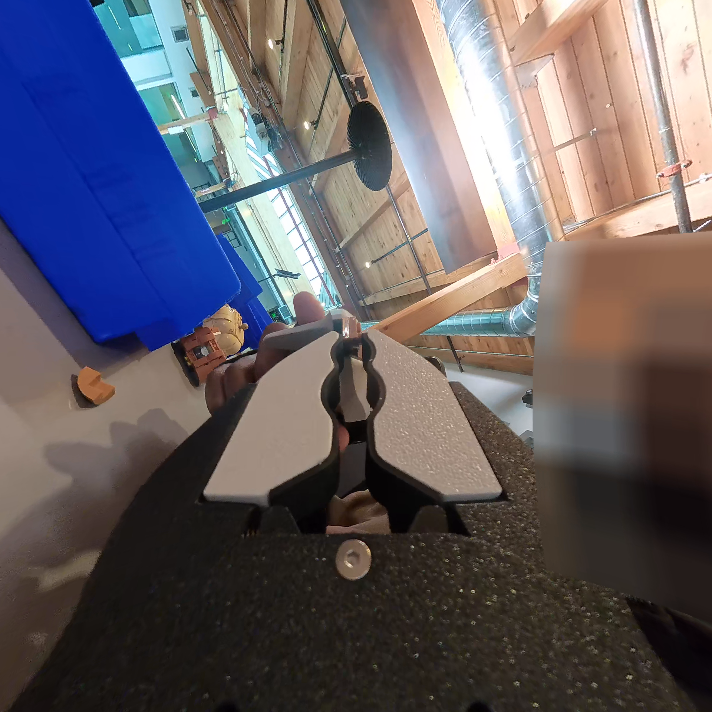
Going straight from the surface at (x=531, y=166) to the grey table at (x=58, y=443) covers 228.3 cm.
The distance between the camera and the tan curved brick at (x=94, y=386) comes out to 16.9 cm.
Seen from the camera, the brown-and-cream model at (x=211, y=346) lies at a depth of 36.7 cm.
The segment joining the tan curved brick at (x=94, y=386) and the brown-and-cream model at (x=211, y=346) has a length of 20.3 cm.
